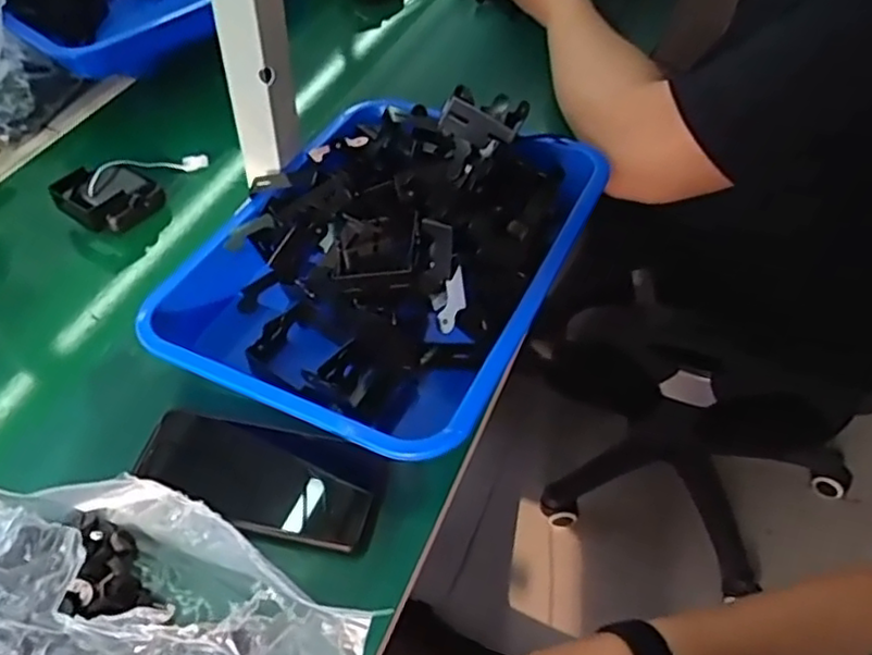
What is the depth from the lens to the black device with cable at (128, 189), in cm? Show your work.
Edge pixels: (50, 196), (210, 162)
True size parallel to the image plane ≈ 15.8 cm
Apparent size = √((210 - 50)² + (196 - 162)²) = 164 px
Focal length ≈ 720 px
Distance = focal length × true size / apparent size = 720 × 15.8 / 164 = 69.4 cm
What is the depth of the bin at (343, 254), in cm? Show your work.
Edge pixels: (462, 87), (286, 414)
True size parallel to the image plane ≈ 29.7 cm
Apparent size = √((462 - 286)² + (414 - 87)²) = 371 px
Distance = focal length × true size / apparent size = 720 × 29.7 / 371 = 57.6 cm
